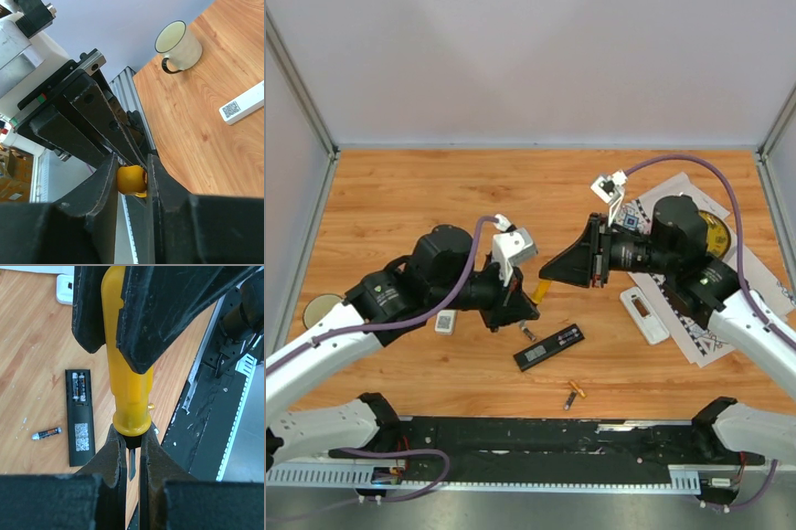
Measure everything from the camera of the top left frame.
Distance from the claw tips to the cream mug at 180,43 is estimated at 17.7in.
